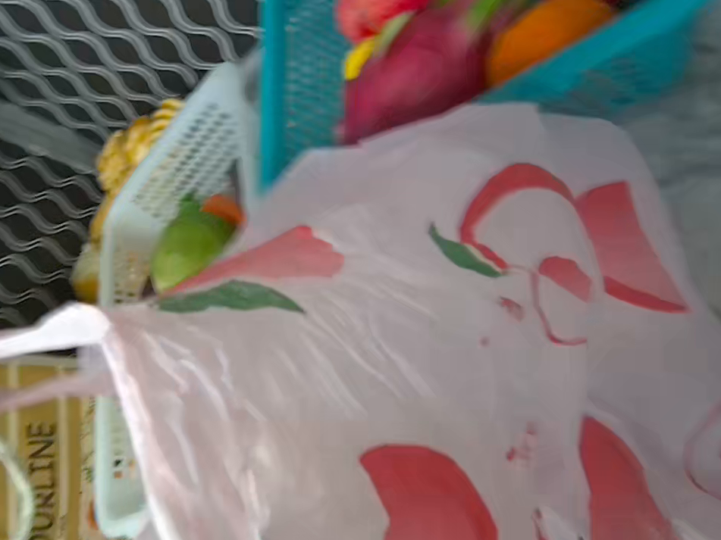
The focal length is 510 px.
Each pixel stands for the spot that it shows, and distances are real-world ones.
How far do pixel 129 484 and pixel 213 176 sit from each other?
30.8 centimetres

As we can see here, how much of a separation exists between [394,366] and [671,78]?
0.252 metres

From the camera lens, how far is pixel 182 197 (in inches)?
21.67

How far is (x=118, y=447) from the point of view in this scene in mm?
450

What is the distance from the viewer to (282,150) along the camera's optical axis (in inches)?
14.92

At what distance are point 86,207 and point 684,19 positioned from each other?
0.825 meters

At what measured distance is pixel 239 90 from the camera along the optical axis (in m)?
0.428

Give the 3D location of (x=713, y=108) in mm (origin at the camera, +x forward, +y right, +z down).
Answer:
(306, 169, -73)

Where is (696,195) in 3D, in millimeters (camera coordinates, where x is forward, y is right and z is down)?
(300, 160, -33)

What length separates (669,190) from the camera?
12.14 inches

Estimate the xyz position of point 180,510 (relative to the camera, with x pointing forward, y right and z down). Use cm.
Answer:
(7.5, -2.9, 3.6)

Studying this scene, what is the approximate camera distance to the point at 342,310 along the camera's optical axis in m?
0.135

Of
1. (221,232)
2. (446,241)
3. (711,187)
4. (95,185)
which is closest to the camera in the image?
(446,241)

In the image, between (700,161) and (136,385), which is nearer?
(136,385)

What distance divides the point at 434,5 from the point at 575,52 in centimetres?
14.3

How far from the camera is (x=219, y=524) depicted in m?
0.078

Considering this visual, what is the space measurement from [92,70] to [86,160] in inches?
7.23

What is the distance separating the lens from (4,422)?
45.7cm

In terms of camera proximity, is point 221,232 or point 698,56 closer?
point 698,56

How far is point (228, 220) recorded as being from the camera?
49.0 cm

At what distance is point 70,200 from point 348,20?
60.2cm

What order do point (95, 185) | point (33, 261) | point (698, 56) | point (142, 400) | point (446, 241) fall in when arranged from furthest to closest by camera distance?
point (95, 185)
point (33, 261)
point (698, 56)
point (446, 241)
point (142, 400)

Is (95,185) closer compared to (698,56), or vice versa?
(698,56)
